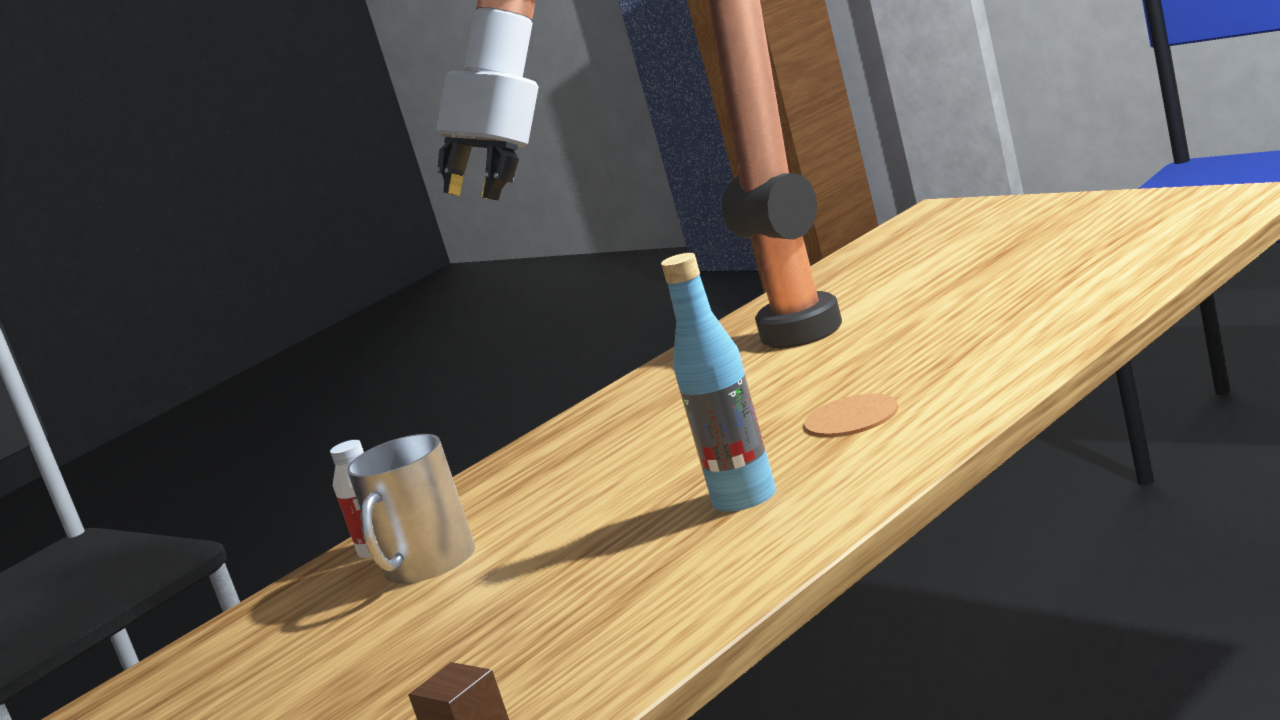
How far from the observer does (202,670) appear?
4.718 feet

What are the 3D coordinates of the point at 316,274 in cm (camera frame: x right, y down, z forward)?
(-111.9, -29.6, 558.5)

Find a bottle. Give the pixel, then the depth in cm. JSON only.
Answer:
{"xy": [716, 395], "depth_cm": 141.1}

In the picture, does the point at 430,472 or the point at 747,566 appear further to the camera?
the point at 430,472

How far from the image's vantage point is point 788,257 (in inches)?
71.54

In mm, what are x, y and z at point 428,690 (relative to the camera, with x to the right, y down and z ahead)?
(-154, 241, 1179)

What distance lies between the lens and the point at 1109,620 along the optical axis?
7.923 feet

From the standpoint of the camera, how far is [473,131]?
1.559 meters

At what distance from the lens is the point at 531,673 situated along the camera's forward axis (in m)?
1.260

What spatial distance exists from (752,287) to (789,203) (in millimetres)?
2841

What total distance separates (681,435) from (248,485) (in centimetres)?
274.0

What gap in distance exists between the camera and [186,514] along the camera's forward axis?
409.6 centimetres

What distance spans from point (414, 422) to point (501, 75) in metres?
2.830

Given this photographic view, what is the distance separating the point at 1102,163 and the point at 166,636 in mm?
2634

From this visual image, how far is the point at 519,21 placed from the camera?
1.569m

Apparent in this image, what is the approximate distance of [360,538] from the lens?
157.8cm

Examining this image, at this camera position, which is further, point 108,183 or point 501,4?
point 108,183

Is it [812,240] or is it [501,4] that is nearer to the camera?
[501,4]
